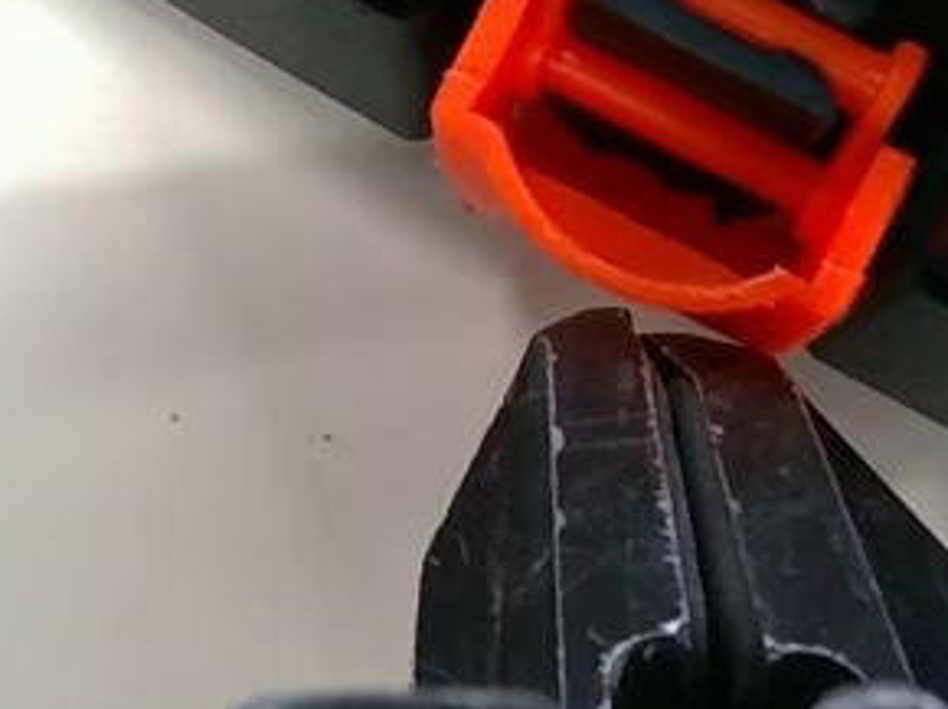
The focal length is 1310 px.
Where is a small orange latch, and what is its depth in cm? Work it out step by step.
Position in the image: (756, 249)
Endpoints: (474, 22), (883, 228)
Size in pixels = √((883 - 474)² + (228 - 22)²) = 458 px
True size ≈ 2.8 cm
Distance from the camera = focal length · true size / size in pixels = 1310 · 2.8 / 458 = 8.0 cm
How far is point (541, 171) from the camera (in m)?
0.086
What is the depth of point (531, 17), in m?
0.080
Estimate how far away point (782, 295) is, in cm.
7.9
